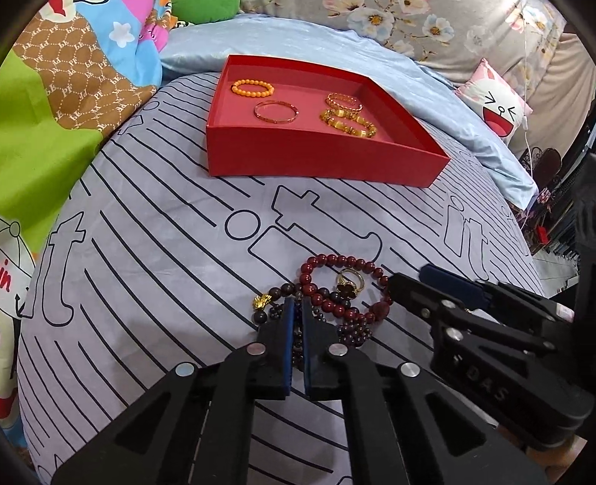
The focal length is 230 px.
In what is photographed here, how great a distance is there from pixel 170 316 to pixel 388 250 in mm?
167

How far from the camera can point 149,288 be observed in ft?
0.401

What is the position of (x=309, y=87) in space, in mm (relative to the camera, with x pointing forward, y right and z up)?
(324, 19, 257)

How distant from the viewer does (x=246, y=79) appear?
29.0 cm

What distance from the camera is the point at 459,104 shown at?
0.641 metres

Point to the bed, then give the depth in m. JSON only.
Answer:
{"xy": [153, 263], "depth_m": 0.131}

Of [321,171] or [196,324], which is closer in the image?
[196,324]

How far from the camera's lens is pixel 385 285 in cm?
15.9

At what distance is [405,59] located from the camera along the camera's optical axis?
0.739 meters

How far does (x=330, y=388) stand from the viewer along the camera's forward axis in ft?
0.209

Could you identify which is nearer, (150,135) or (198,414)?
(198,414)

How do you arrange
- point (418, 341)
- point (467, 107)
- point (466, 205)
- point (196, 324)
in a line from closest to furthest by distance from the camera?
point (196, 324)
point (418, 341)
point (466, 205)
point (467, 107)

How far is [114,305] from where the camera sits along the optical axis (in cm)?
10.9

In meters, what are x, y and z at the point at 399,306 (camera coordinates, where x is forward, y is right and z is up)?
(0.156, 0.075, -0.047)

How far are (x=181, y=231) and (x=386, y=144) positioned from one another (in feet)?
0.574

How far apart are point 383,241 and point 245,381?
0.156 metres

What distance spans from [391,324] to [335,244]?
0.236 feet

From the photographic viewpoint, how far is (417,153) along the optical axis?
0.185 metres
